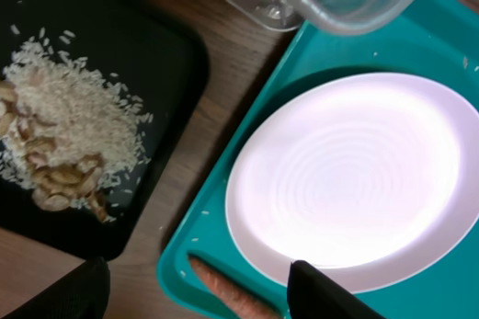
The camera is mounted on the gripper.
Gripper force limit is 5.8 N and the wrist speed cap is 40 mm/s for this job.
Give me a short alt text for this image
A robot gripper's view of an oval dish on a teal tray, next to a black tray holding rice-like grains and brownish pieces.
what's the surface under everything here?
It looks like a brown wood-grain tabletop.
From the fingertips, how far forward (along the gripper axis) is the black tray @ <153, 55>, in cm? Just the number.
14.1
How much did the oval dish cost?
I can't tell its price from a photo.
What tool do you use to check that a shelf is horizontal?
A spirit level
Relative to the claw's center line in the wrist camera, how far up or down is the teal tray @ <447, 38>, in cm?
6.3 up
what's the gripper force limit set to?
5.8 N
